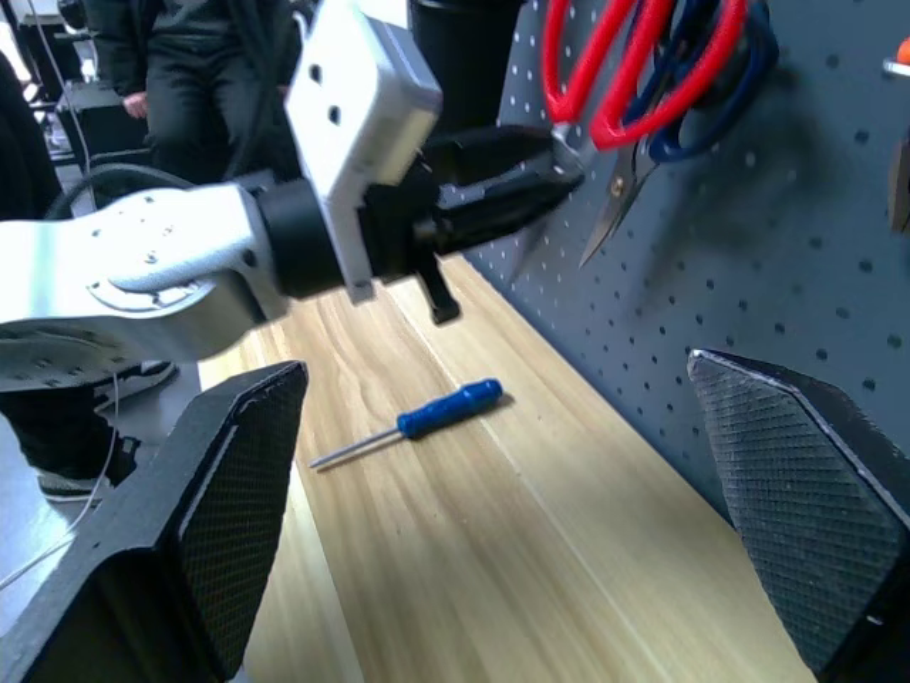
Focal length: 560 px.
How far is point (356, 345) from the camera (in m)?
0.505
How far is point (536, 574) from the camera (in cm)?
32.1
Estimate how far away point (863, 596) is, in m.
0.062
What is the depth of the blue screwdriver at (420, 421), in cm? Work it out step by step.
Physical size ≈ 15.2 cm
Edge pixels: (313, 467), (500, 387)
Size in the image = √((500 - 313)² + (467 - 387)²) = 203 px
Distance = focal length · physical size / size in the image = 560 · 15.2 / 203 = 41.9 cm
